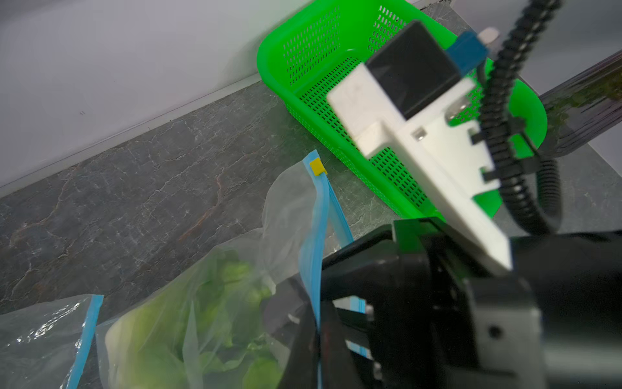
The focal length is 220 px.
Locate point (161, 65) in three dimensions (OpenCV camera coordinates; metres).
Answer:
(-0.248, -0.193, 0.355)

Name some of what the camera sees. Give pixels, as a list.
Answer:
- yellow slider (316, 167)

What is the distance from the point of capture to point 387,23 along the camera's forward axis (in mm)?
380

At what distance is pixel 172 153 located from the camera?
369mm

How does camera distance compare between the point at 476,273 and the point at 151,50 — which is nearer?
the point at 476,273

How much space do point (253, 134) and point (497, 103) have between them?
35.7 centimetres

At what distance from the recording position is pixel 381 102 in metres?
0.08

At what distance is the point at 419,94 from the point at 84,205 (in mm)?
475

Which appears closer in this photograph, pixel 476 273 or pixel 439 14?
pixel 476 273

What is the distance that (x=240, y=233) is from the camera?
332 mm

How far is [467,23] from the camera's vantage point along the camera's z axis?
52.1 cm

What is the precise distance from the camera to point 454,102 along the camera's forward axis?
0.254ft

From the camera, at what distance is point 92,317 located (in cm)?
25.2

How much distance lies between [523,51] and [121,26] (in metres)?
0.43

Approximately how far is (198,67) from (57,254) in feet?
1.12

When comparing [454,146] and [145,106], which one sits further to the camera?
[145,106]

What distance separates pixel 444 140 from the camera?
0.08 m

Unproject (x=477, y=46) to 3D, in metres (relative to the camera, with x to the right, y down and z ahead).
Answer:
(0.059, -0.049, 0.079)
